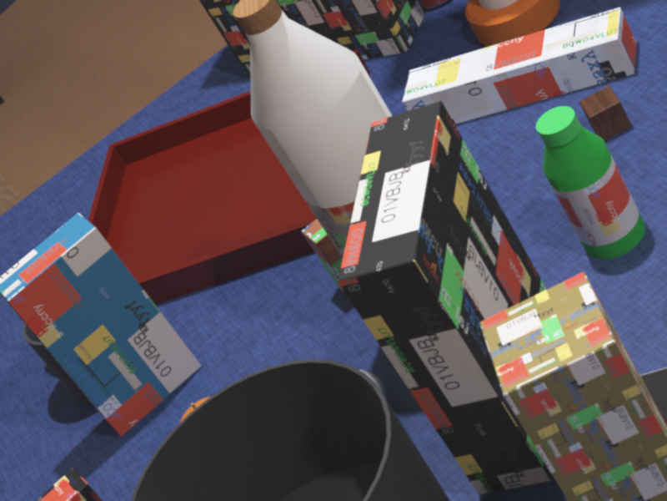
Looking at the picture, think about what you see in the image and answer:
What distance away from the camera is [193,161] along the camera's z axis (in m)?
1.653

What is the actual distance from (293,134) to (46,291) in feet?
0.900

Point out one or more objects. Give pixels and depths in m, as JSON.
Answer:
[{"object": "cube", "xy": [605, 113], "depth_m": 1.349}, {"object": "bottle", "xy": [589, 185], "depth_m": 1.212}]

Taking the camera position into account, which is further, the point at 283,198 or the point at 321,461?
the point at 283,198

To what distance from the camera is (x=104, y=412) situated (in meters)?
1.369

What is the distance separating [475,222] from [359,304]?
0.126 meters

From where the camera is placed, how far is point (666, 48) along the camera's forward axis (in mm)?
1417

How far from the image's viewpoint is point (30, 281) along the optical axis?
4.248ft

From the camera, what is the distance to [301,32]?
114.8cm

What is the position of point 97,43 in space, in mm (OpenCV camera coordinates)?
(-569, -499, 3971)

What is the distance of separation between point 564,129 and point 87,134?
101.29 inches

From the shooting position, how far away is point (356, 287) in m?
1.022

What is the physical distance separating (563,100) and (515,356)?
556mm

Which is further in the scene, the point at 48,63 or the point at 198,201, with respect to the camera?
the point at 48,63

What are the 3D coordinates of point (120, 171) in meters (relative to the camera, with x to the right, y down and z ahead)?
(-0.220, -0.081, 1.695)

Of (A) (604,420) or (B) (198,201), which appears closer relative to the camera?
(A) (604,420)

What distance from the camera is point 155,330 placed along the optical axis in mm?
1367

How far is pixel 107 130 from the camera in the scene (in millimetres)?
3625
